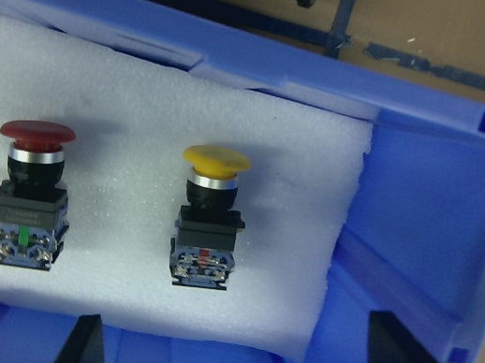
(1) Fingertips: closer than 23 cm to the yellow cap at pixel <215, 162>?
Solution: yes
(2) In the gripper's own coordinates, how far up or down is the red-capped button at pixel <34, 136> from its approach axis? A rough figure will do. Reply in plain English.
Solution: The gripper's vertical error to the red-capped button at pixel <34, 136>, expressed in its own frame, is 7 cm up.
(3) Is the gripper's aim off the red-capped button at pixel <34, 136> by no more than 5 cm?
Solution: no
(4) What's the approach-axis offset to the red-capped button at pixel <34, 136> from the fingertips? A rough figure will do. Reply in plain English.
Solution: In the gripper's forward direction, the gap from the tips to the red-capped button at pixel <34, 136> measures 7 cm.
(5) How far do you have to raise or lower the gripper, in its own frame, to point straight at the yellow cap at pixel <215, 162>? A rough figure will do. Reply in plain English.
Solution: In the gripper's own frame, the vertical correction needed to align with the yellow cap at pixel <215, 162> is 5 cm up.
